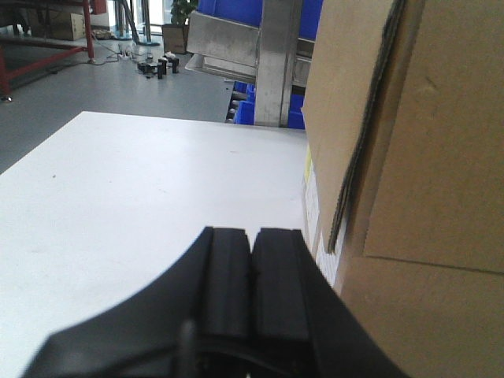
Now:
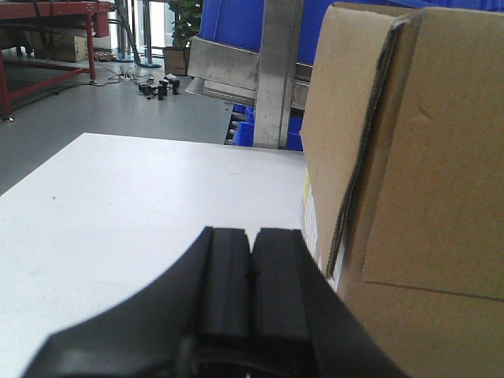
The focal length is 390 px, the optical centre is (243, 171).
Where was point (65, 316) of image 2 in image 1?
[67, 293]
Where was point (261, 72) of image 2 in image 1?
[262, 48]
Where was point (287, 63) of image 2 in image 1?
[288, 38]
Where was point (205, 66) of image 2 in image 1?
[205, 42]
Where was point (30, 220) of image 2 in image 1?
[30, 198]
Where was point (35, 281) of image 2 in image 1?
[37, 259]
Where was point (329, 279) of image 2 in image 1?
[330, 256]
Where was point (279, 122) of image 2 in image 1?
[281, 100]
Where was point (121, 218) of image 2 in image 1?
[121, 196]
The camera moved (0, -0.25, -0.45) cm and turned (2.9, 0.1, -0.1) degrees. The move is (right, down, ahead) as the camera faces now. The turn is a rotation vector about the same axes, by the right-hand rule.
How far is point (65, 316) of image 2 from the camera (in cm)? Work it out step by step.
In image 1: (67, 293)
Lens distortion: small
Corrected for the turn = (67, 293) rotated by (-2.9, -0.1, 0.1) degrees = (63, 315)
Shift in x = 63 − 65 = -2 px, too small to triangulate
Depth ≈ 32.9 cm
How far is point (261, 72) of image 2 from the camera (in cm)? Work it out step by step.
In image 1: (262, 48)
Lens distortion: small
Corrected for the turn = (262, 48) rotated by (-2.9, -0.1, 0.1) degrees = (261, 69)
Shift in y = 69 − 72 = -3 px, too small to triangulate
Depth ≈ 69.9 cm
